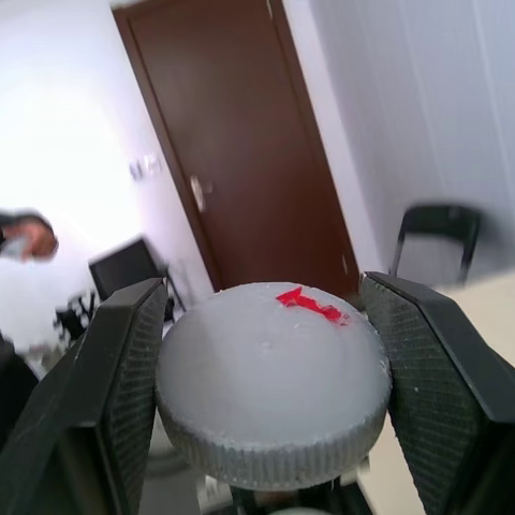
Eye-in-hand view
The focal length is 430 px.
Width-wise, the grey ribbed lid comes in at 4.5 cm.
